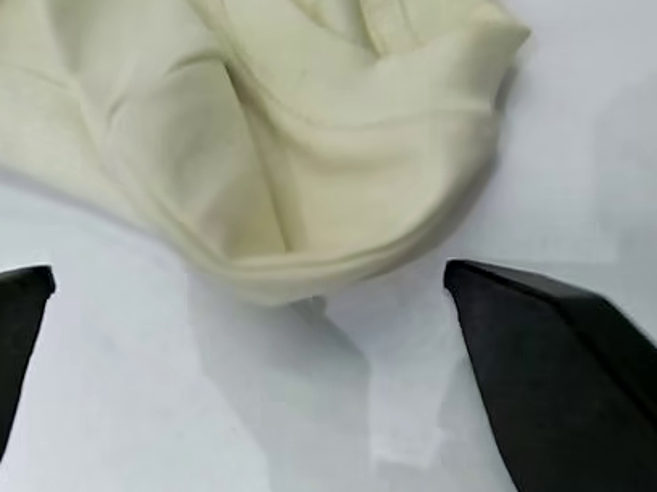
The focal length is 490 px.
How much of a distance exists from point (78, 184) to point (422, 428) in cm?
11.4

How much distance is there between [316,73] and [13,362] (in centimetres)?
9.0

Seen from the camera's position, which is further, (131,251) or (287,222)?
(131,251)

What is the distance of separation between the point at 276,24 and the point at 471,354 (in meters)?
0.094

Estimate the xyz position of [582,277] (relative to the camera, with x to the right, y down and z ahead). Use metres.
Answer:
(0.052, 0.007, 0.105)

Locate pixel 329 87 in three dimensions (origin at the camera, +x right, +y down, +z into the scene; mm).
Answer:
(0, -37, 117)

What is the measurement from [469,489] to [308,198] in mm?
69

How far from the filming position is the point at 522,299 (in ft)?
0.243

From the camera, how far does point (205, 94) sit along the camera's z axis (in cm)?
11.3

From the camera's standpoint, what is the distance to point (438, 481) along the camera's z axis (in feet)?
0.331

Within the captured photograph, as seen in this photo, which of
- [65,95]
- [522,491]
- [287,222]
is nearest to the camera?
[522,491]

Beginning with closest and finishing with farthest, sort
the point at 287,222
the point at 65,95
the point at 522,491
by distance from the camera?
the point at 522,491 → the point at 287,222 → the point at 65,95

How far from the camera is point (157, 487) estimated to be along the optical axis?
121 millimetres

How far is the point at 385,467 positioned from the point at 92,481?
0.082 meters

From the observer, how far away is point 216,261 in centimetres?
9.7

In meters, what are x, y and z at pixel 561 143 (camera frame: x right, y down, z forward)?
(0.050, -0.022, 0.112)

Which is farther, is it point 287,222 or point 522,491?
point 287,222

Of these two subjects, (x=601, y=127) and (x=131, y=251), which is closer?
(x=601, y=127)

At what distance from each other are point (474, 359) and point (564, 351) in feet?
0.074

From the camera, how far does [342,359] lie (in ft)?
0.381

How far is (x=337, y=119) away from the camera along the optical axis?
11.1cm

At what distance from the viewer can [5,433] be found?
75mm

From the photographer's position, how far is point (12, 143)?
0.149 metres
